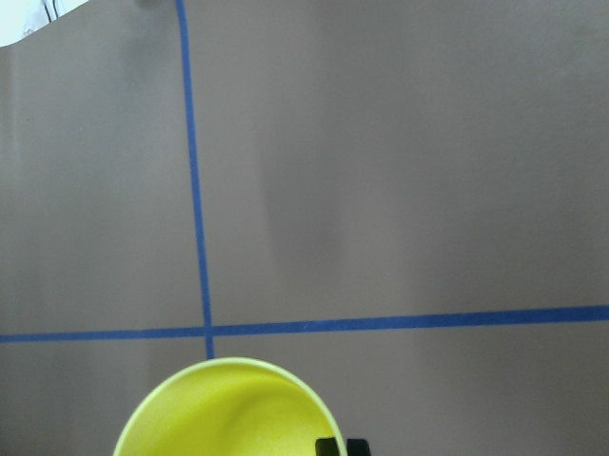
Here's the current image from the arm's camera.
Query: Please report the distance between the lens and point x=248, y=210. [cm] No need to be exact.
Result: 42
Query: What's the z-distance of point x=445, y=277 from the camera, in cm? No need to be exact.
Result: 34
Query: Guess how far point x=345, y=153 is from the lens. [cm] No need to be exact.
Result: 38
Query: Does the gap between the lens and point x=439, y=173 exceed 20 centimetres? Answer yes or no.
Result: yes
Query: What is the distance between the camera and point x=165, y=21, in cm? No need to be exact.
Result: 48
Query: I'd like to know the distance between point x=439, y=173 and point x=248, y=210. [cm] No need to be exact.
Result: 18
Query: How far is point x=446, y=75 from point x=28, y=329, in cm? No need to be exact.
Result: 58
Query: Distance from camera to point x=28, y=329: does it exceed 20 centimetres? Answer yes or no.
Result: yes
